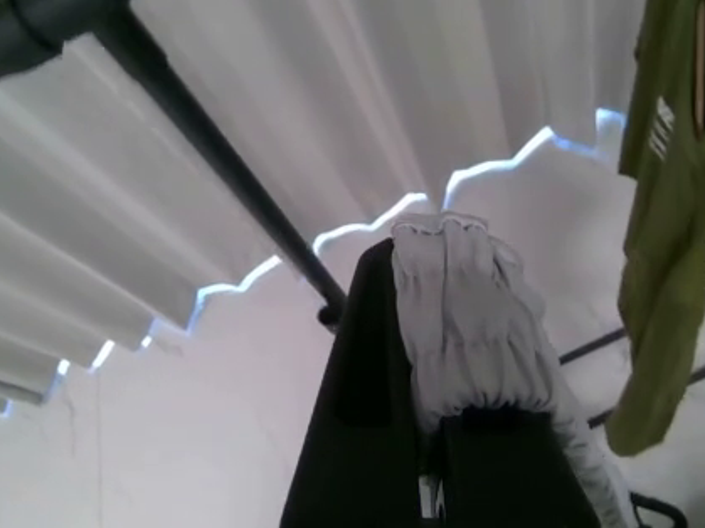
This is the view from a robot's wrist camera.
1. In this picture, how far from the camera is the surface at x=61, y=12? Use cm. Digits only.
25.6
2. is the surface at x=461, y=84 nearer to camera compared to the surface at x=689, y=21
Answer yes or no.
no
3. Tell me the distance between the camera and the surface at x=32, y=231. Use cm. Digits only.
118.2
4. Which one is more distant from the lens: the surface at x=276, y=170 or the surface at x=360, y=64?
surface at x=276, y=170
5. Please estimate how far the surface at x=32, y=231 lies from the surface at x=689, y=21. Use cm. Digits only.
122.8
